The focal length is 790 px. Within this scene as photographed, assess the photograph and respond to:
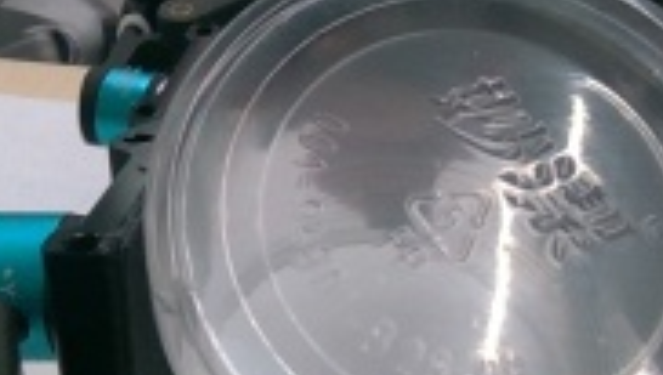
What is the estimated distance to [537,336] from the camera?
7.6 cm

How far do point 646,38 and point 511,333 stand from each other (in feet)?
0.12

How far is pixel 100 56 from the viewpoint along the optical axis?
1.98m

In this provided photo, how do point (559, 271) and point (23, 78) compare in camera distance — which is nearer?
point (559, 271)

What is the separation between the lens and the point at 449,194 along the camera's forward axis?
8.2cm

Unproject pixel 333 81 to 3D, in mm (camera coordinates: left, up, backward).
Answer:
(0, 11, -83)

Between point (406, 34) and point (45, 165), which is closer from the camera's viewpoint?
point (406, 34)

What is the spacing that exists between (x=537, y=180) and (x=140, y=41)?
0.11 m

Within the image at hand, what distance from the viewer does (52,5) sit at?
1952mm

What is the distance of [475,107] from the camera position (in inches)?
3.30

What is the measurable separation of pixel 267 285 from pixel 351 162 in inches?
0.63

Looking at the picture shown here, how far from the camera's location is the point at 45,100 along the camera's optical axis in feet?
1.86

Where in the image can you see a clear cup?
[471,231]

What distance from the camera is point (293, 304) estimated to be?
0.08 m

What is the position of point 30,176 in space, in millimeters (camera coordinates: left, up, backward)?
(176, 7, -465)

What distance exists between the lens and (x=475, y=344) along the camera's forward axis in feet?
0.25

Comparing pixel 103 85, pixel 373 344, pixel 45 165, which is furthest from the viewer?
pixel 45 165

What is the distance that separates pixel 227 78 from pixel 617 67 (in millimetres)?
41
